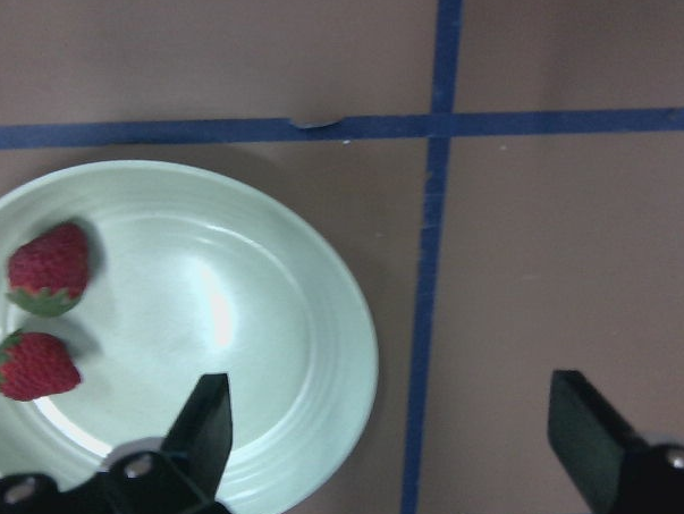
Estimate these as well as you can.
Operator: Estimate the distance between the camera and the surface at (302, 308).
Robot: 0.241 m
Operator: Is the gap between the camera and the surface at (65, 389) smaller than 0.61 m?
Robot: yes
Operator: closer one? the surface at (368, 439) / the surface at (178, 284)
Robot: the surface at (178, 284)
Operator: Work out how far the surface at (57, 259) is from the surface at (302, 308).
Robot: 0.106 m
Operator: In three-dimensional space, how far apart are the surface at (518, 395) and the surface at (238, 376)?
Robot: 0.148 m
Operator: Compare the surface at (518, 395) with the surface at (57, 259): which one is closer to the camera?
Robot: the surface at (57, 259)
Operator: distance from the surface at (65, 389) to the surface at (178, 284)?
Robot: 0.079 m
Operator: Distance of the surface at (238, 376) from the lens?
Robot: 0.264 m
